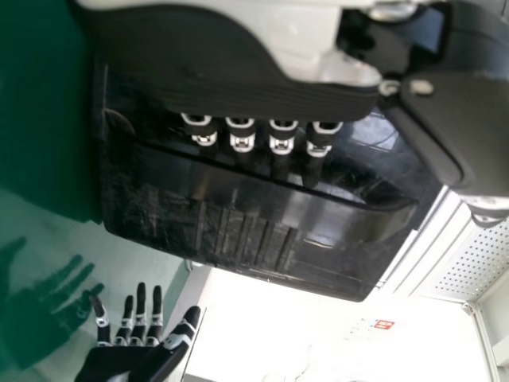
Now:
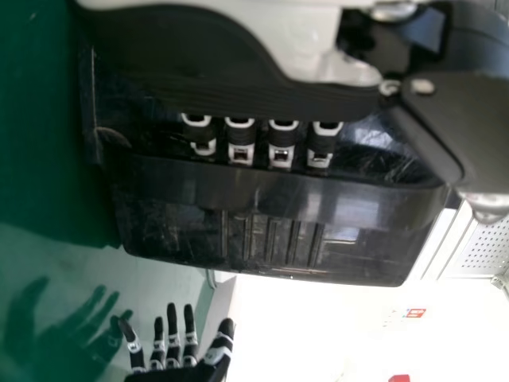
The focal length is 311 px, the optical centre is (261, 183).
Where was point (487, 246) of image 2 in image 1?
[464, 272]
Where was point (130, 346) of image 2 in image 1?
[99, 321]
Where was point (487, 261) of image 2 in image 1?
[461, 286]
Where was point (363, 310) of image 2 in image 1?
[333, 315]
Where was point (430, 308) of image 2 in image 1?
[399, 322]
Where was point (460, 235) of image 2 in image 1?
[437, 256]
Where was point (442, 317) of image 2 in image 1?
[409, 334]
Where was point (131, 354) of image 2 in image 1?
[99, 328]
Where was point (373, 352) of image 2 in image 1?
[337, 357]
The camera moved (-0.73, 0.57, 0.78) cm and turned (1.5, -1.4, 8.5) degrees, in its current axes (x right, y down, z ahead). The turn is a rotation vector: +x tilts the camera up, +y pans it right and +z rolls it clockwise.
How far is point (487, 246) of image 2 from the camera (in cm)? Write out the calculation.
Same point in image 1: (464, 272)
Lens distortion: too large to triangulate
Estimated depth ≈ 59.7 cm
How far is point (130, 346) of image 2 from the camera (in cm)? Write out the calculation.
Same point in image 1: (99, 321)
Lens distortion: too large to triangulate
Estimated depth ≈ 26.1 cm
